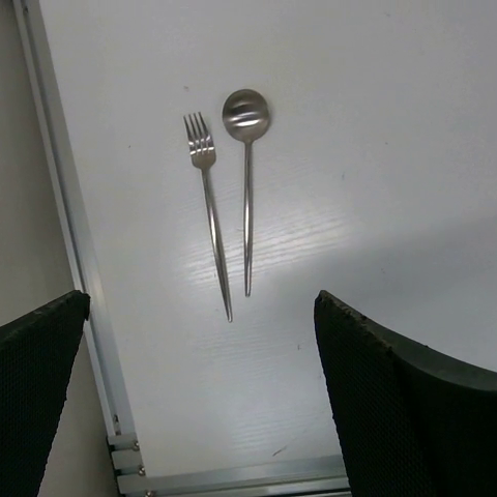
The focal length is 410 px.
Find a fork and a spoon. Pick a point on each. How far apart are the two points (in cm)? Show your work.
Fork: pixel (200, 142), depth: about 43.7 cm
Spoon: pixel (246, 119), depth: about 41.2 cm
Difference across the image: about 5.1 cm
Depth difference = 43.7 - 41.2 = 2.5 cm
Total distance = sqrt(difference across the image^2 + depth difference^2) = sqrt(5.1^2 + 2.5^2) = 5.7 cm
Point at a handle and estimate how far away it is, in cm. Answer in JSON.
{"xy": [218, 253], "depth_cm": 43.4}
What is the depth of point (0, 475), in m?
0.09
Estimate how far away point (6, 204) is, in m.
0.45
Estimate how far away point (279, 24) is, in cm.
41.7
